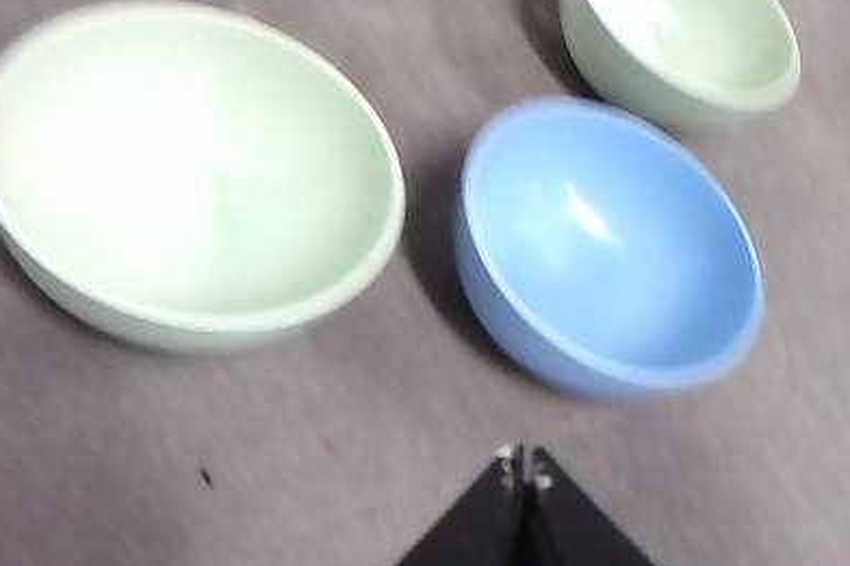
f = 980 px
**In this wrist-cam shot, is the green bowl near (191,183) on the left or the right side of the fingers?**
Left, no doubt.

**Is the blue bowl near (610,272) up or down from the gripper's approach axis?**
Shift down.

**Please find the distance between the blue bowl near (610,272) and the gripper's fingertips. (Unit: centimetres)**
31.8 cm away.

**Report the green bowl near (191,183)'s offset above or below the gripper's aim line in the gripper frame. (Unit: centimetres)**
Move 2.4 cm down.

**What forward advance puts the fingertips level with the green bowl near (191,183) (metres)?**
Around 0.252 m to go.

